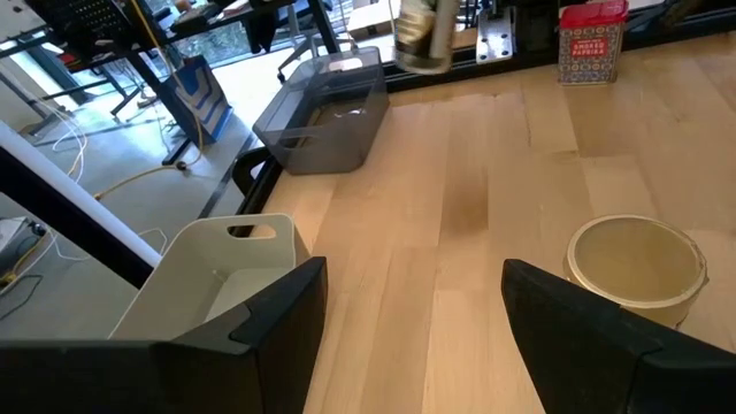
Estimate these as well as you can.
greater camera distance (the surface at (625, 51), the surface at (130, 54)):
the surface at (130, 54)
camera range to the surface at (133, 269):
1.53 metres
Distance (the surface at (377, 131), the surface at (202, 146)):
2.54 metres
the surface at (133, 269) → the surface at (130, 54) length:
1.22 metres
nearest to cam (the surface at (2, 219)|the surface at (377, 131)):
the surface at (377, 131)
est. distance the surface at (590, 108) to the surface at (625, 51):
0.13 metres
